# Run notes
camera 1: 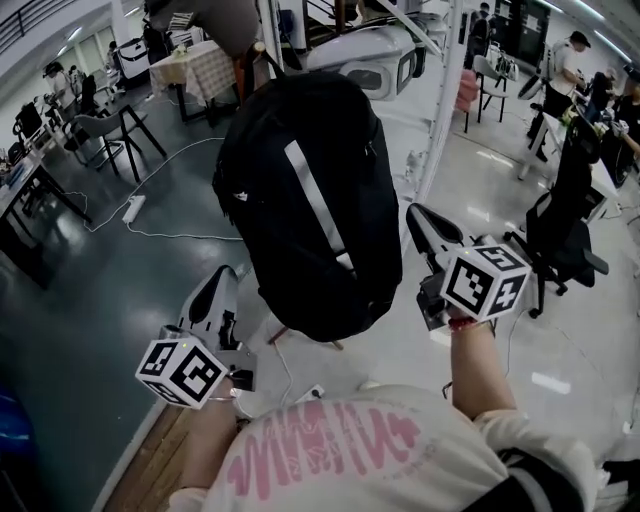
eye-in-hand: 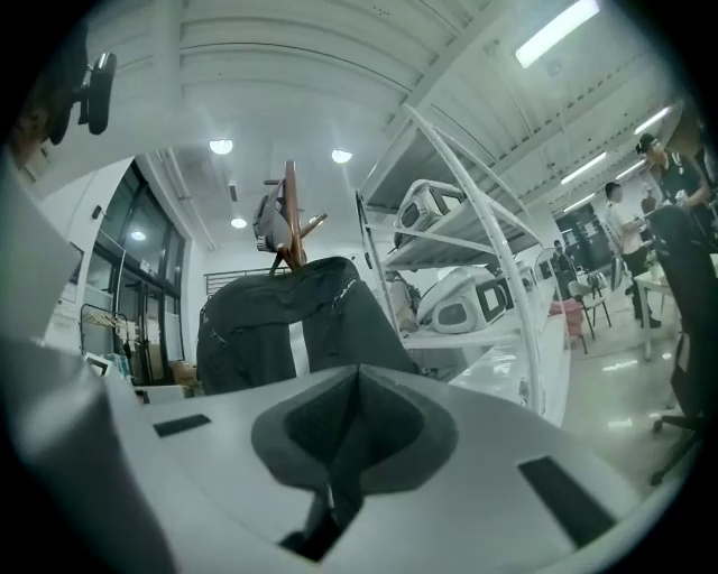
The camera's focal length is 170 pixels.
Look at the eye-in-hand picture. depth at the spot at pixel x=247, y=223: 484 cm
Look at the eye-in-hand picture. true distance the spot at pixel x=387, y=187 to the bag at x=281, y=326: 92 cm
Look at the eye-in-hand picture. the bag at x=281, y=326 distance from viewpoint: 25 cm
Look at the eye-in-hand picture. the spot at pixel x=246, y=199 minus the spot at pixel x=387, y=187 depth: 307 cm
